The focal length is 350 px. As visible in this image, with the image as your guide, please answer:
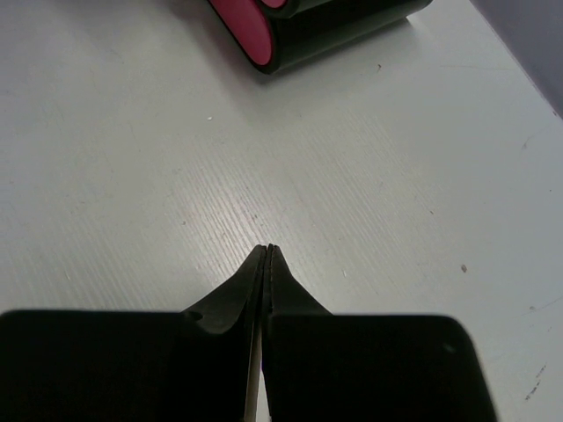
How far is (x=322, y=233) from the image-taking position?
277mm

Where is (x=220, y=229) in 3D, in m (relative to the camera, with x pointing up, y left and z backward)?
(-0.010, 0.046, -0.259)

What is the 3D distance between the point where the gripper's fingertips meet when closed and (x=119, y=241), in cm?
14.1

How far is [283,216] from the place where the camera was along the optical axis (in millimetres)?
273

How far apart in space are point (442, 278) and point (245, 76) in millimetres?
243

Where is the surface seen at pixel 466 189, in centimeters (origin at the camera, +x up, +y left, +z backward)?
(2.5, -17.5, -32.3)

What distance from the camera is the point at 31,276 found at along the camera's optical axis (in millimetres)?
222

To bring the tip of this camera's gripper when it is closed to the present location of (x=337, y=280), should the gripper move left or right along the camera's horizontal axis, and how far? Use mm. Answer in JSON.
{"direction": "right", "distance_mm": 50}

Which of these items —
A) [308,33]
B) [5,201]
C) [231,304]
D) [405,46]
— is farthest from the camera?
[405,46]

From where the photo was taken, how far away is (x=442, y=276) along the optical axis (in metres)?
0.29

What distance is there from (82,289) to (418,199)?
0.901ft

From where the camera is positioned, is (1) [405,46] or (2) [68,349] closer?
(2) [68,349]

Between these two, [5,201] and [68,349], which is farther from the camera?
[5,201]

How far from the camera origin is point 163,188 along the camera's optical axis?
0.845 ft

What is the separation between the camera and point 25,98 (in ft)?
0.83

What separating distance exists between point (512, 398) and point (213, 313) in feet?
1.02

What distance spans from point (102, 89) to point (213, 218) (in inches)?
5.32

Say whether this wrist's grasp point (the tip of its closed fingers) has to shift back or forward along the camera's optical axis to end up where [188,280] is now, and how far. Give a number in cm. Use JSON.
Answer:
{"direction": "forward", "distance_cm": 9.5}

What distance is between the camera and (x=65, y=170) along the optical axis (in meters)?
0.24

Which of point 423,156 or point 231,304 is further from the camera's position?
point 423,156

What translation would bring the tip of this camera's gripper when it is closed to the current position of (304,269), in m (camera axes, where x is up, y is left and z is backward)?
(-0.024, -0.024, -0.116)

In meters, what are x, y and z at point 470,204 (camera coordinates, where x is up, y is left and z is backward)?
(0.011, -0.176, -0.319)

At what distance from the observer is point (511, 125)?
0.36 metres

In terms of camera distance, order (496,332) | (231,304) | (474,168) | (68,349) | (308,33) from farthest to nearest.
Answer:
1. (474,168)
2. (496,332)
3. (308,33)
4. (231,304)
5. (68,349)

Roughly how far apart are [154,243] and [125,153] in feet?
0.24

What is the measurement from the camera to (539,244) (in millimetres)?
326

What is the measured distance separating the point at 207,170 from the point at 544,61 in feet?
1.35
